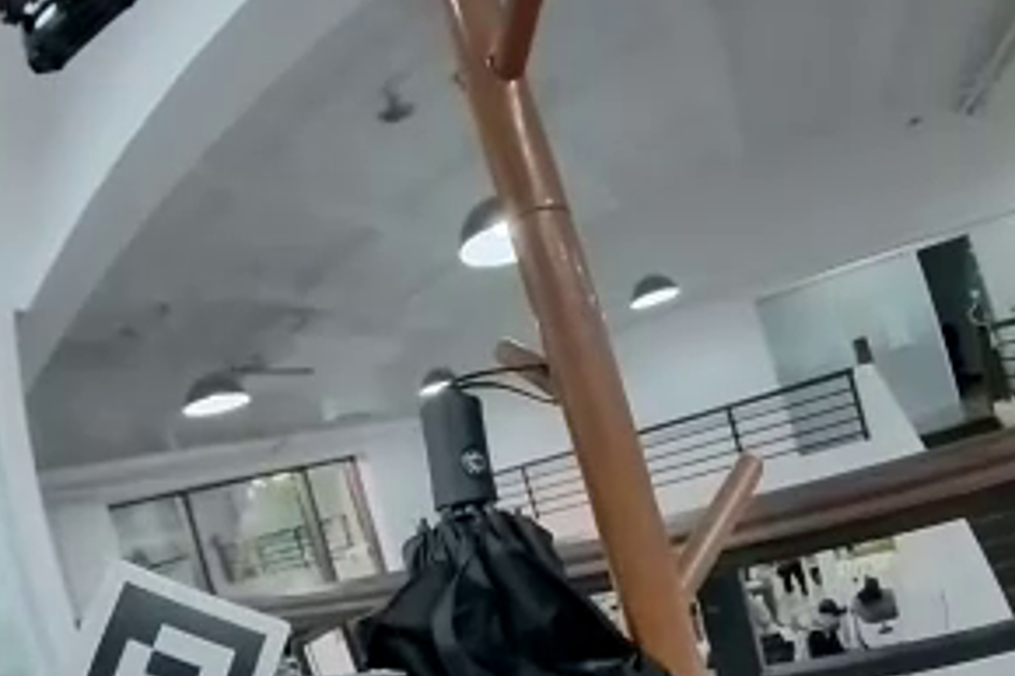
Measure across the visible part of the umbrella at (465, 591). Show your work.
Actual size ≈ 10.8 cm
Edge pixels: (364, 659), (548, 536)
Size in the image = √((548 - 364)² + (659 - 536)²) = 221 px
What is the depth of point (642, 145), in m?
4.255
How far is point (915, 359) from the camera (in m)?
5.192
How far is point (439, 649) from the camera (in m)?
0.215
